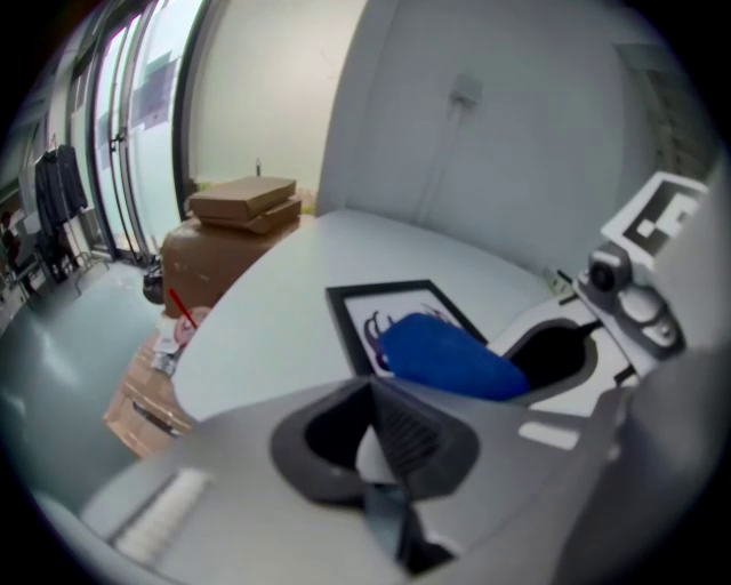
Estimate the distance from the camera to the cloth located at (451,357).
Approximately 0.084m.
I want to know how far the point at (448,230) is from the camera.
Approximately 0.571m.
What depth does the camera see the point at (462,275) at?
Approximately 0.314m.
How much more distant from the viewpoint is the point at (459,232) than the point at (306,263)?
Approximately 0.341m.
